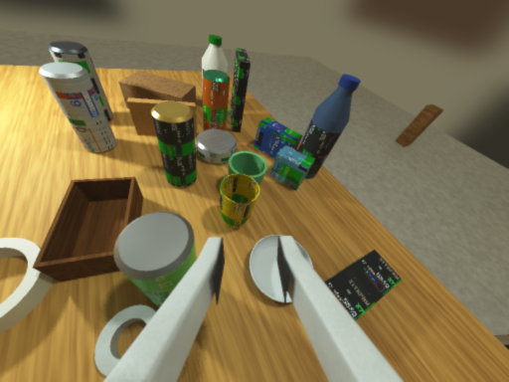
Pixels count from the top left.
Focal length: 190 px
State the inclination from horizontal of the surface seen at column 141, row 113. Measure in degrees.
~90°
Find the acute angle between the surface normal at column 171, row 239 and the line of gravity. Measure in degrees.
~0°
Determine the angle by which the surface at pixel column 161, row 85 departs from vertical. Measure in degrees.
~90°
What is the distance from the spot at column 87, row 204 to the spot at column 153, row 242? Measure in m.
~0.227 meters
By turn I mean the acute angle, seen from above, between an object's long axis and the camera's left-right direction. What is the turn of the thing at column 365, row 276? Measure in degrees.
~28°
